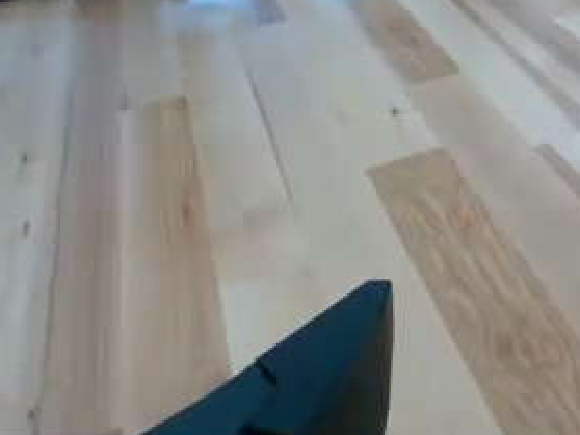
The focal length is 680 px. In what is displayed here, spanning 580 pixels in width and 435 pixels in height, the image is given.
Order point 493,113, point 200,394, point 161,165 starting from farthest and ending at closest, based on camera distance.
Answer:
point 161,165 > point 493,113 > point 200,394

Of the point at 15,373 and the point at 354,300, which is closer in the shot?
the point at 354,300

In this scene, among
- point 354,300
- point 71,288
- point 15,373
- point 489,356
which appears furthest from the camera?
point 71,288

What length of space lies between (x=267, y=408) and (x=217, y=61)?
0.472 m

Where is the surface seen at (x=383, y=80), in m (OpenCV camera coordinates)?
(0.063, -0.092, 0.445)

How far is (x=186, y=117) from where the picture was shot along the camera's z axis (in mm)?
460

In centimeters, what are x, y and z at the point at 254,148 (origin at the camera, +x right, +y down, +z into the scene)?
(-1.9, -4.1, 41.1)

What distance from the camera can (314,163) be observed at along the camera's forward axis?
384mm

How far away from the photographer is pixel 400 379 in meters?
0.257

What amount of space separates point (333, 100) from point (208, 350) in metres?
0.201

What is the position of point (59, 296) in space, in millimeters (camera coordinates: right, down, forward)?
(-105, 37, 347)

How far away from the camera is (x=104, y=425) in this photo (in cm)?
27.8

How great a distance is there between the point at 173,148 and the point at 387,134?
13.2 centimetres

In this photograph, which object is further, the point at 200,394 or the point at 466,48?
the point at 466,48

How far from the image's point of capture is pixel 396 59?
1.519 ft

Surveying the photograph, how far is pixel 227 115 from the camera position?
45.0cm

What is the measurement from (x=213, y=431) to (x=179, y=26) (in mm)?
560

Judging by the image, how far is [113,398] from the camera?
0.944 ft

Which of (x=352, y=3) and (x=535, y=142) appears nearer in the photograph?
(x=535, y=142)

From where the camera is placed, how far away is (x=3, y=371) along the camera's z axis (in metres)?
0.316

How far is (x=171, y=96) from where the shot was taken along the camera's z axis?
48.9cm

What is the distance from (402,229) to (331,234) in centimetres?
3.5

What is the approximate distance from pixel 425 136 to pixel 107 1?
41.7cm
